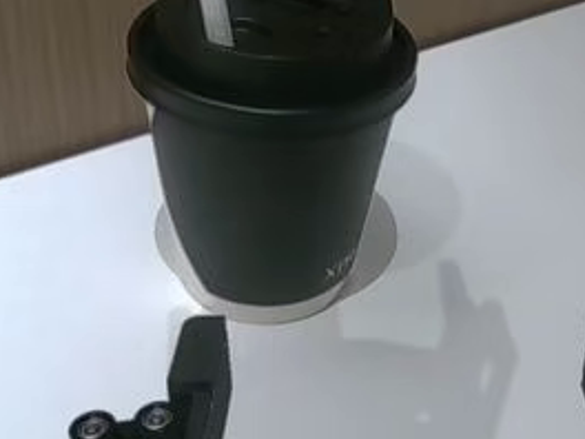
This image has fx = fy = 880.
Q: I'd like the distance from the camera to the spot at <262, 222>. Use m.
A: about 0.270 m
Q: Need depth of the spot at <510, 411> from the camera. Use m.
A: about 0.283 m
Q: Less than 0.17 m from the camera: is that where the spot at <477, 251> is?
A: no
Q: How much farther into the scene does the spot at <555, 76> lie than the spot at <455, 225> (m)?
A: about 0.105 m
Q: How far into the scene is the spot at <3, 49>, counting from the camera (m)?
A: about 0.341 m
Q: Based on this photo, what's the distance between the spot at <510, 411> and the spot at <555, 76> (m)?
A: about 0.240 m
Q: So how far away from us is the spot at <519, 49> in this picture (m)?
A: about 0.487 m
